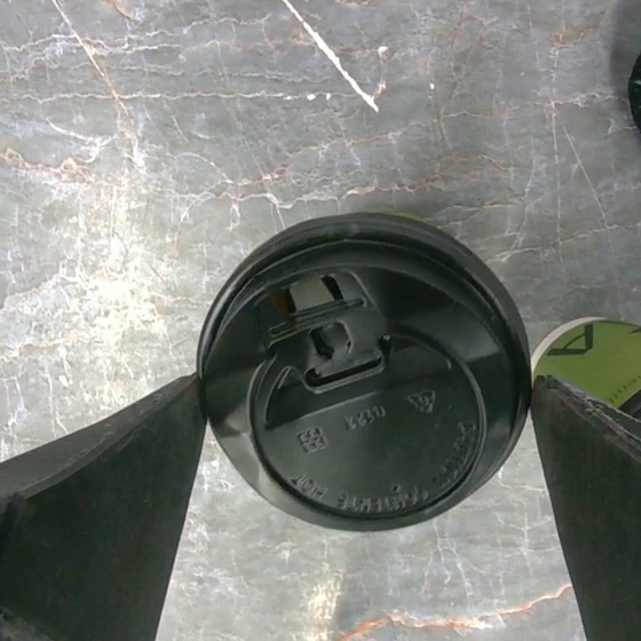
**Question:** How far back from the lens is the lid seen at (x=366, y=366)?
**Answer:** ~0.135m

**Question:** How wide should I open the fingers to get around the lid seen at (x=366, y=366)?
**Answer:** ~0.079m

